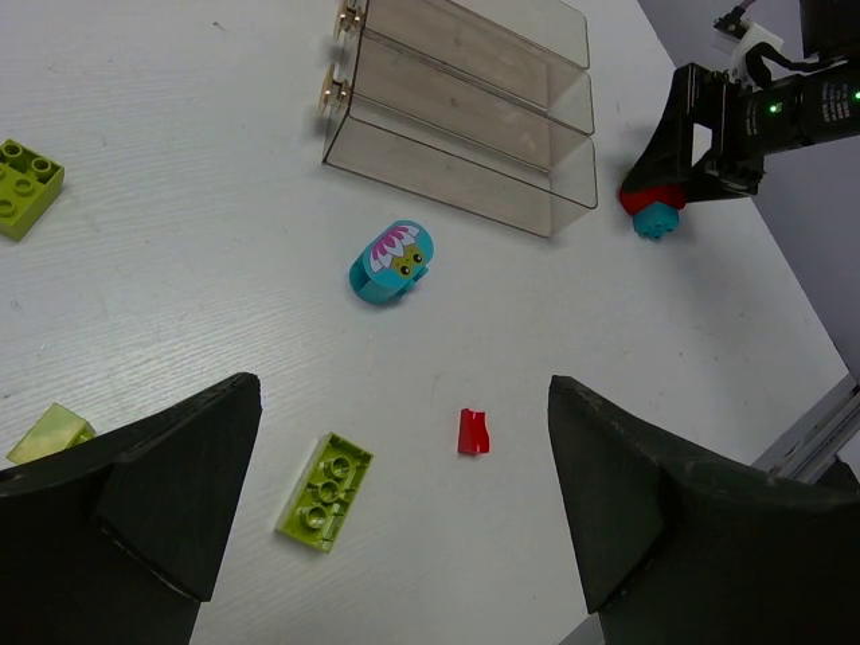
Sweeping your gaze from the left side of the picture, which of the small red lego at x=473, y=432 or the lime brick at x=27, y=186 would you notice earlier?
the lime brick

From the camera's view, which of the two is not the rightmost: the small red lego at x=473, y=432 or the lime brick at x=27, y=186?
the lime brick

